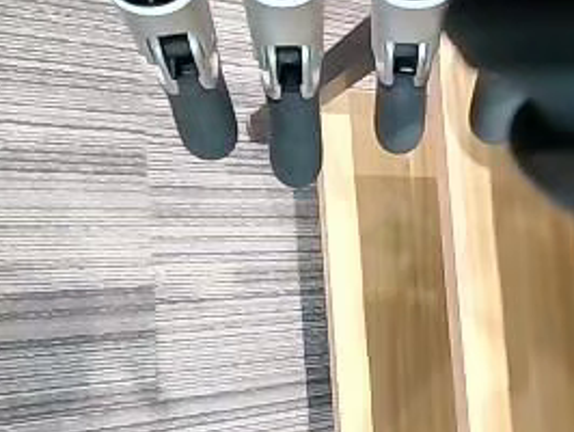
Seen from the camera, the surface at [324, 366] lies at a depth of 0.631 metres.
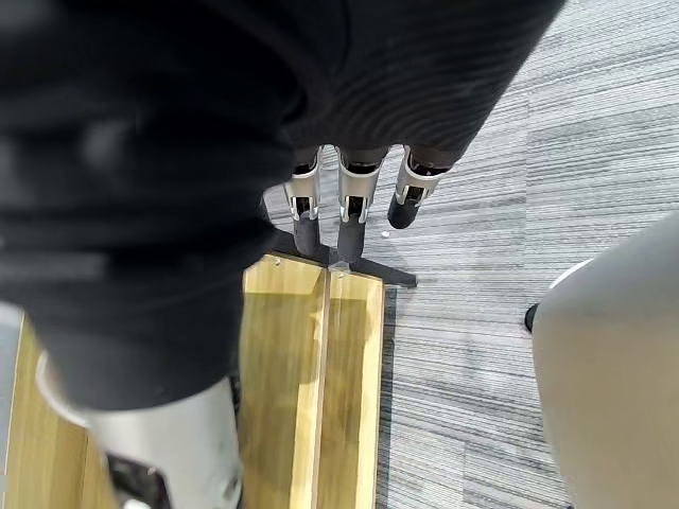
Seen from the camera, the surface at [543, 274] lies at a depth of 0.504 metres.
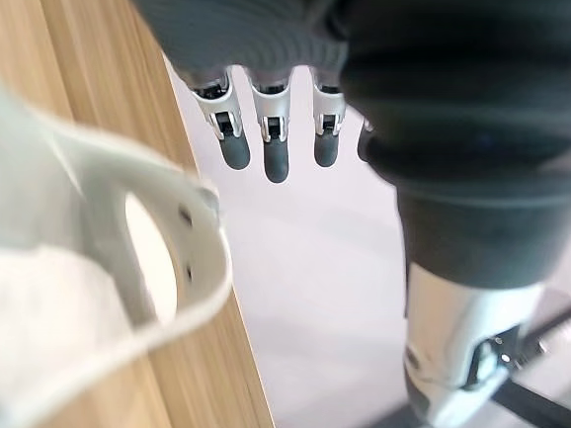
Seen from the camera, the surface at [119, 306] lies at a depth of 0.122 metres.
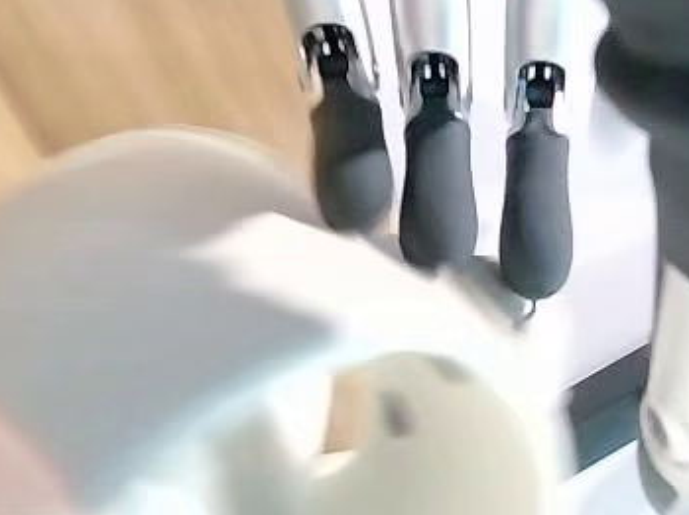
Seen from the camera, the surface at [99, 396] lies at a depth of 0.107 metres.
